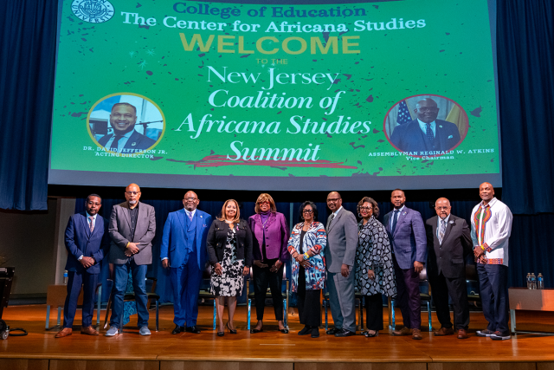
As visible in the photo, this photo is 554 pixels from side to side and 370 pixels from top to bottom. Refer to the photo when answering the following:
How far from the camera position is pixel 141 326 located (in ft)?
13.1

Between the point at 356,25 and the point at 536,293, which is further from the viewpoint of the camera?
the point at 356,25

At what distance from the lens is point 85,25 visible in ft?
18.8

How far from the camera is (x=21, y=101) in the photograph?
5809 mm

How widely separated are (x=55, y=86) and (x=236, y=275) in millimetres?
3725

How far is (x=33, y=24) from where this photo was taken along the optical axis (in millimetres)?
5910

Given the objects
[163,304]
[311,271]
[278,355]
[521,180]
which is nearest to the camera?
[278,355]

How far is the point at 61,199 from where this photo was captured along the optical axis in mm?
7473

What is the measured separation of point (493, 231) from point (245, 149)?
321cm

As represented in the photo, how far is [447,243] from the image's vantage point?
159 inches

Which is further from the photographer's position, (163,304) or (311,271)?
(163,304)

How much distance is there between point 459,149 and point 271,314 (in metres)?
3.47

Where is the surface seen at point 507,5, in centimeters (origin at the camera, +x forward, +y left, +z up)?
(600, -338, 262)

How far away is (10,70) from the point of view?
582 cm

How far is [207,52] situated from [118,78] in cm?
128

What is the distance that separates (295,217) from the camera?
283 inches

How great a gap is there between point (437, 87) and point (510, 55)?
123 centimetres

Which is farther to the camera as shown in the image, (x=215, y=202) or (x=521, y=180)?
(x=215, y=202)

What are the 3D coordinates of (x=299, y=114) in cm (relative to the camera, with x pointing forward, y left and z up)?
(576, -32, 98)

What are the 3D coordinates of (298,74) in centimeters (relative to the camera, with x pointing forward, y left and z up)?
(587, -30, 158)

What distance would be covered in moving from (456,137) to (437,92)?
68 centimetres

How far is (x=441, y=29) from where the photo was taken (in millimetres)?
5836

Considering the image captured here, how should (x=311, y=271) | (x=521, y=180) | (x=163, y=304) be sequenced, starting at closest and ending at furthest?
1. (x=311, y=271)
2. (x=521, y=180)
3. (x=163, y=304)
